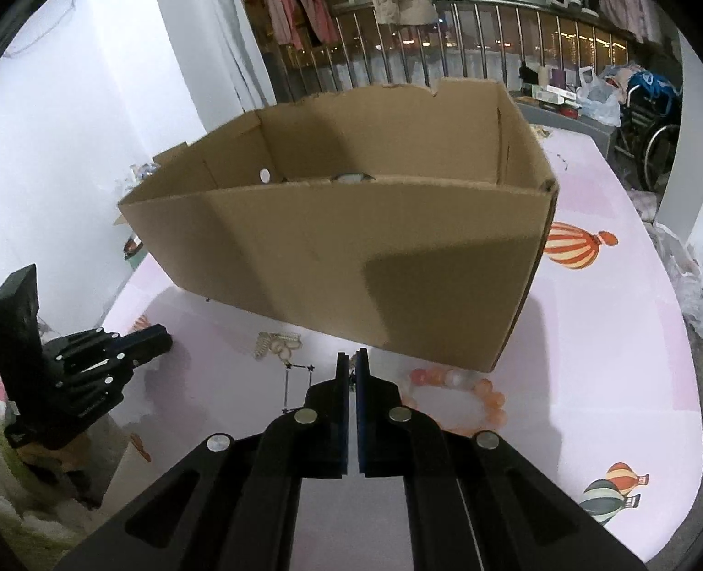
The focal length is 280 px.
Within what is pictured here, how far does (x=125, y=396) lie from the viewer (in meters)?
0.18

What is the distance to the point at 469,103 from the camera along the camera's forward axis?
211 millimetres

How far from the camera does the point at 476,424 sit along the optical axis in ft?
0.41

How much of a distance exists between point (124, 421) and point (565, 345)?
34.5 cm

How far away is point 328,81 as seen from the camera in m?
1.95

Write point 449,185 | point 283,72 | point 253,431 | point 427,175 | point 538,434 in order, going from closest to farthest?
point 449,185, point 538,434, point 253,431, point 427,175, point 283,72

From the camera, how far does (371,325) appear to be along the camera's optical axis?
0.15 m

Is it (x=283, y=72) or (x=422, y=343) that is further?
(x=283, y=72)

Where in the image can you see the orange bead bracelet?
(463, 393)

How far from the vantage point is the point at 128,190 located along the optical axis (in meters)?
0.98

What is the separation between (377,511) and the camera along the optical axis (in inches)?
4.15

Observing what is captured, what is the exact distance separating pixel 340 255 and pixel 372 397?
0.06 metres

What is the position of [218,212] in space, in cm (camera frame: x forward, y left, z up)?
(11.9, 6.2, 3.5)

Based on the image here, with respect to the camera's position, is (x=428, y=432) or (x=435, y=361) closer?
(x=428, y=432)

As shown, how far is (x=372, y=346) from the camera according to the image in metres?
0.17

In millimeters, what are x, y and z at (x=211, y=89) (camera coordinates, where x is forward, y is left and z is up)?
(972, 655, 934)

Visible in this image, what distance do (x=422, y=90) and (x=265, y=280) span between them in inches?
9.13

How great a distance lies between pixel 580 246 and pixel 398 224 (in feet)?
0.68

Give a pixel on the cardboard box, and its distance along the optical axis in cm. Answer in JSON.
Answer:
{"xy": [353, 263], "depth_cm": 11.2}
